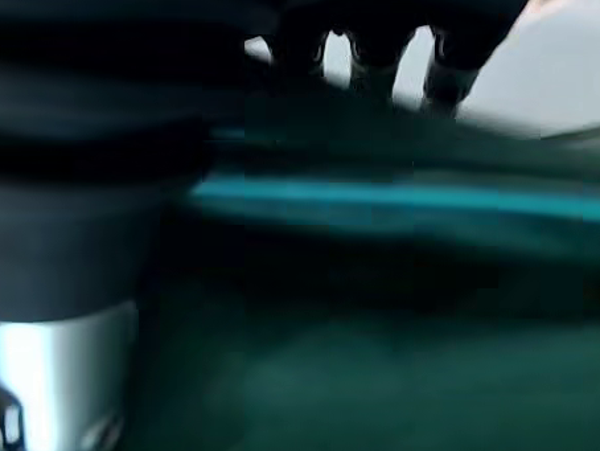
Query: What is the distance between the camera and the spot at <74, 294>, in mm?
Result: 70 mm
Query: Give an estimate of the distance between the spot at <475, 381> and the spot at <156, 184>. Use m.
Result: 0.083 m
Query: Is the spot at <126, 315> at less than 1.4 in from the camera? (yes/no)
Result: no
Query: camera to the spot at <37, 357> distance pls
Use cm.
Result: 7.2 cm
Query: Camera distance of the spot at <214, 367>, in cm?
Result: 9.7 cm
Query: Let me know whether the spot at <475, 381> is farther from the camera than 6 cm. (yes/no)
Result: yes
